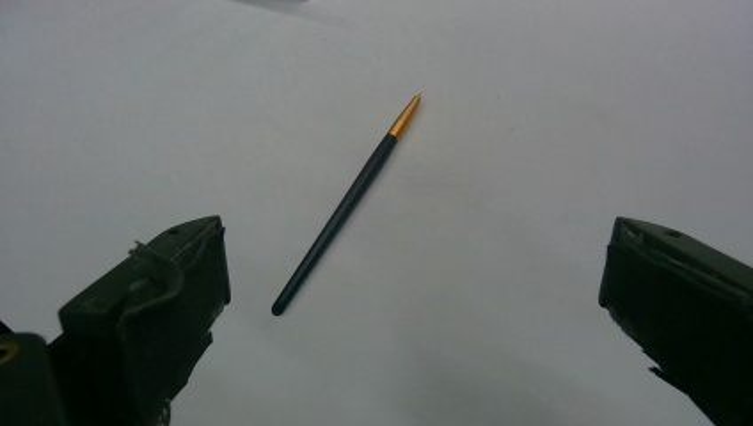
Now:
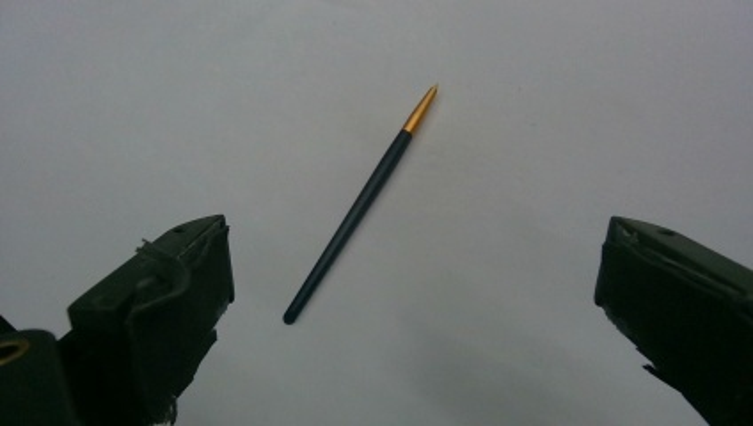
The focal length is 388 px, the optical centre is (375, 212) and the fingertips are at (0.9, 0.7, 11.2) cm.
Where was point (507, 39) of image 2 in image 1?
[487, 53]
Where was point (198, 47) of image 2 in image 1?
[194, 62]
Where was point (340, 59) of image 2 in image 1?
[329, 72]
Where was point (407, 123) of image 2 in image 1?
[392, 128]
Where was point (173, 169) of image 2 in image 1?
[167, 174]
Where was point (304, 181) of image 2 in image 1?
[294, 184]
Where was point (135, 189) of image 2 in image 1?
[130, 193]
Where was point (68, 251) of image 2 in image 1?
[63, 254]
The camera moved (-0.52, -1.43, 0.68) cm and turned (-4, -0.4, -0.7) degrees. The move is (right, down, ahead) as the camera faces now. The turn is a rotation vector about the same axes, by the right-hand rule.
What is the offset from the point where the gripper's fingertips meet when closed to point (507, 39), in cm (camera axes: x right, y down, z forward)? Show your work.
In image 1: (487, 53)
Lens distortion: small
Corrected for the turn = (487, 53) rotated by (4, 0.4, 0.7) degrees = (496, 21)
Disparity in y = 21 - 39 = -18 px
Pixels from centre = 21 - 212 = -191 px
Depth = (focal length × move down - pixels from centre × move ahead) / disparity = (388 × (-1.43) - (-191) × 0.68) / (-18) = (-554.84 - (-129.88)) / (-18) = -424.96 / (-18) = 23.6 cm
Right of the camera = (x - centre x) × depth / focal length = (507 - 375) × 23.6 / 388 = 8.0 cm
Down from the camera = (y - centre y) × depth / focal length = (39 - 212) × 23.6 / 388 = -10.5 cm
From the fingertips = (right, down, depth) - fingertips = (8.0, -10.5, 23.6) - (0.9, 0.7, 11.2) = (7.1, -11.2, 12.4) cm
Is that point where the fingertips would close? no
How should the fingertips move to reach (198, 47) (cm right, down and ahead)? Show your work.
In image 1: (194, 62)
Lens distortion: small, but the shift is too small to rely on once the turn is undone
Estimated depth ≈ 26.3 cm
Right of the camera ≈ -12.2 cm
Down from the camera ≈ -11.4 cm
From the fingertips = (right, down, depth) - fingertips = (-12.2, -11.4, 26.3) - (0.9, 0.7, 11.2) = (-13.1, -12.1, 15.1) cm
Is that point where the fingertips would close? no
